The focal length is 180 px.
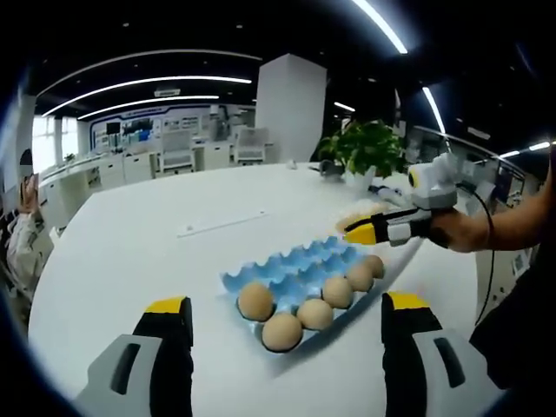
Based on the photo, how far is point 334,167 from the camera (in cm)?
89.4

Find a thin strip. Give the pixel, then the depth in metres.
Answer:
[226, 221], 0.450 metres

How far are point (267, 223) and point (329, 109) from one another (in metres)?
3.817

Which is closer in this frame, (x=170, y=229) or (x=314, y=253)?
(x=314, y=253)

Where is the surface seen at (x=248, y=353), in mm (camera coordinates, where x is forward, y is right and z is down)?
(168, -41, 166)

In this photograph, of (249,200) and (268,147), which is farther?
(268,147)

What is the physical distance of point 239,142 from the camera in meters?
2.635

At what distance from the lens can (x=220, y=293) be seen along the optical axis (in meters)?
0.249

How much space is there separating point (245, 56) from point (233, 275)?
4.233 metres

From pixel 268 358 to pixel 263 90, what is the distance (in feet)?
13.305

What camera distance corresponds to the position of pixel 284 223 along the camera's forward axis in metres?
0.465

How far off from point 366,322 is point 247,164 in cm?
273.3

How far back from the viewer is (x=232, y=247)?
36.0 cm

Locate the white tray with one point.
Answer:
(354, 216)

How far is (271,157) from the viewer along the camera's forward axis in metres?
3.250

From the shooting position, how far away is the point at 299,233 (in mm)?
429

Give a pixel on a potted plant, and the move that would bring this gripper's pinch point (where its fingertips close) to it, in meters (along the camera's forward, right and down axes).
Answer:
(369, 143), offset (0.534, 0.351, -0.327)

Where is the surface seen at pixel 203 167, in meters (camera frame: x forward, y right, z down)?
(2.420, -1.148, -0.638)

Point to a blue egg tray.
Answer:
[296,265]

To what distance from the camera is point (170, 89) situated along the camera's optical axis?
4143mm
